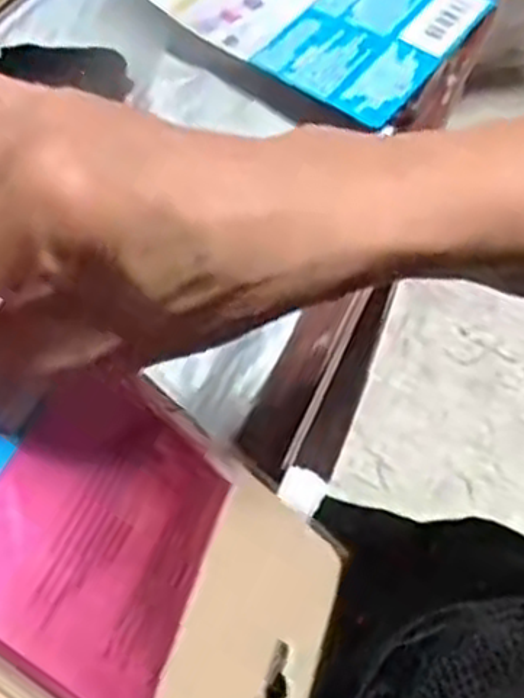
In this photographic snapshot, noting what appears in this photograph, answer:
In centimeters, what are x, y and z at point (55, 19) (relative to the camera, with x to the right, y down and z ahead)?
(-11.6, -18.6, 51.1)

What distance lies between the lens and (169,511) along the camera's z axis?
300mm

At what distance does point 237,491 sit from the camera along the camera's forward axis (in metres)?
0.321

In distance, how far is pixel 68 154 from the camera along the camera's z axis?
0.697 ft

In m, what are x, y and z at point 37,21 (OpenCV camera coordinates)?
(-0.128, -0.186, 0.513)

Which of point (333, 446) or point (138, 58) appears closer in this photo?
point (138, 58)

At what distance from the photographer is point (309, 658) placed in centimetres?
31.6

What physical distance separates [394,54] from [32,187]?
328 mm

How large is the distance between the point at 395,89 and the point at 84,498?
0.295 meters

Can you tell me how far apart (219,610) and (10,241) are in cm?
14.5

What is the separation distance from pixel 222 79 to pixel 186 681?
32.9 centimetres

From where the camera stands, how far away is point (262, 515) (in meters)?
0.325

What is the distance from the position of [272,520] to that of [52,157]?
163mm

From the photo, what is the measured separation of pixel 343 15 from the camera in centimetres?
50.9

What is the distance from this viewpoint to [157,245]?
8.68 inches

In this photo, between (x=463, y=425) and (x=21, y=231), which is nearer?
(x=21, y=231)

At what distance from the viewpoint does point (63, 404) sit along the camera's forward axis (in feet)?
0.929

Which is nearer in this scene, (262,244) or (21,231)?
(21,231)

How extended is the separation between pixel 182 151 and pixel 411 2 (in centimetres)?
32.9

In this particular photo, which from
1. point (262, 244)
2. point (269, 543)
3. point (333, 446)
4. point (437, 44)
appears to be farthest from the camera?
point (333, 446)

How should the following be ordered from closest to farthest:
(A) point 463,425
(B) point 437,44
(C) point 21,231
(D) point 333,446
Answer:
(C) point 21,231, (B) point 437,44, (D) point 333,446, (A) point 463,425

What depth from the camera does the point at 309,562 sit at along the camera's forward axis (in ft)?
1.087

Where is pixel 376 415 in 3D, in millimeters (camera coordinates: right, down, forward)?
(138, 78, 1190)
